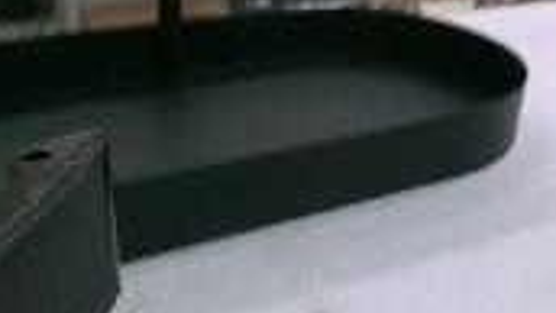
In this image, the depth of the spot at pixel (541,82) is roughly 38.9 centimetres.
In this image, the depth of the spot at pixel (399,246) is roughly 24.1 centimetres.
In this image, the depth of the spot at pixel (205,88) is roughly 36.7 centimetres.
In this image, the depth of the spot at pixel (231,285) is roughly 22.1 centimetres.
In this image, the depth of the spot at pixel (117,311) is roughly 20.9 centimetres.
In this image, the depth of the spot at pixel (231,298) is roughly 21.6 centimetres.
